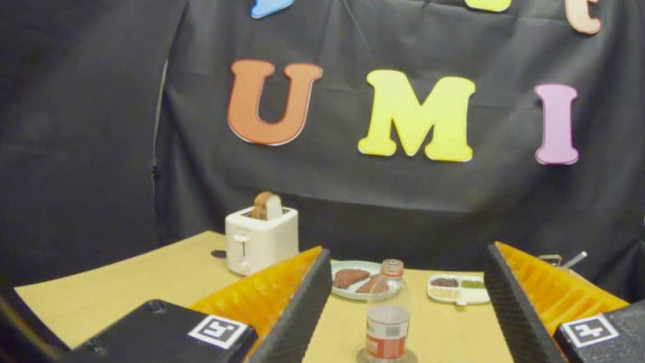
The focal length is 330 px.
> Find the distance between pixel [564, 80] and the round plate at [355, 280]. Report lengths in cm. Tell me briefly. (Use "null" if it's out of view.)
It's about 96.9cm.
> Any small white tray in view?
Yes
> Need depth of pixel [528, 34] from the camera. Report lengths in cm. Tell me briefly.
Roughly 84.1cm from the viewpoint.
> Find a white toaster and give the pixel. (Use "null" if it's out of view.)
[260, 238]
